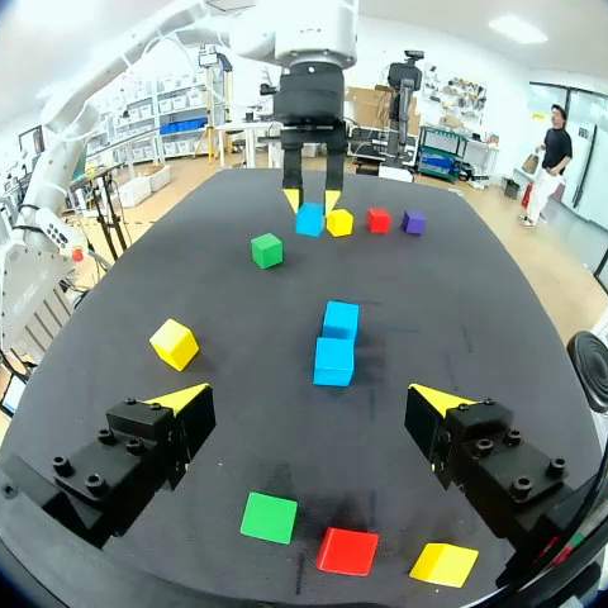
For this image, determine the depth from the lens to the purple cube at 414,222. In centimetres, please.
42.0
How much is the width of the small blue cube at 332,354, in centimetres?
3.0
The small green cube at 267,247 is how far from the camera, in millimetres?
319
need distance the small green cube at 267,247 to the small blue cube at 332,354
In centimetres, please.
16.7
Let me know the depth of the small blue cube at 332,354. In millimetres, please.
211
